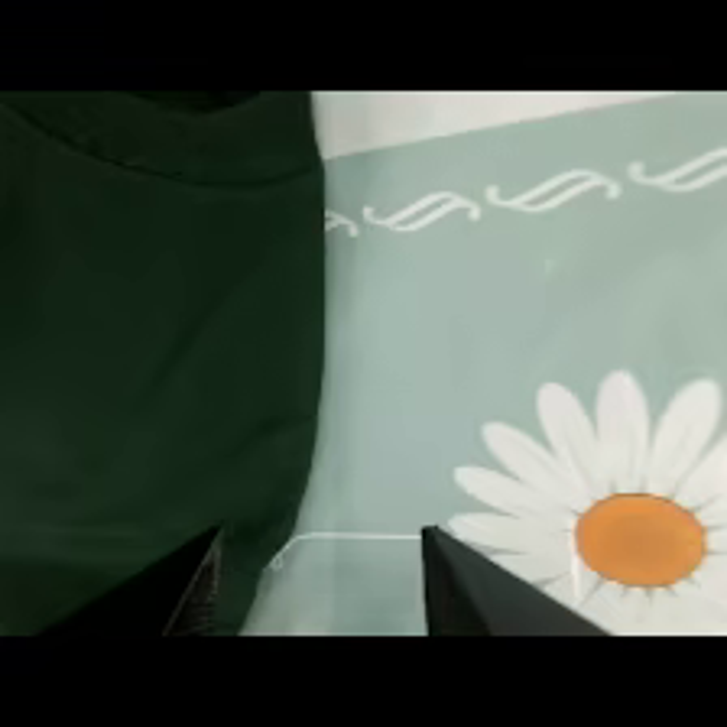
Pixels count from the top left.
**Question:** Find the distance between the spot at [209, 150] and the camera. In centimetres, please. Answer in a sentence.
**Answer:** The camera is 22.3 cm from the spot at [209, 150].

**Question:** Work out how far the spot at [316, 280] is from the camera's viewpoint. In centimetres, please. Answer in a sentence.
**Answer:** The camera is 23.2 cm from the spot at [316, 280].

**Question:** In terms of distance to the camera, which is greater: the spot at [160, 293] or the spot at [361, 115]? Answer in a sentence.
**Answer:** The spot at [160, 293] is farther.

**Question:** How far does the spot at [621, 566] lie from the point of view of this shot (centimetres)? Answer in a sentence.
**Answer:** The spot at [621, 566] sits about 24.8 cm away.

**Question:** Estimate the distance from the camera to the spot at [274, 277]. In centimetres, please. Tell me briefly.
**Answer:** Close to 23.7 cm.

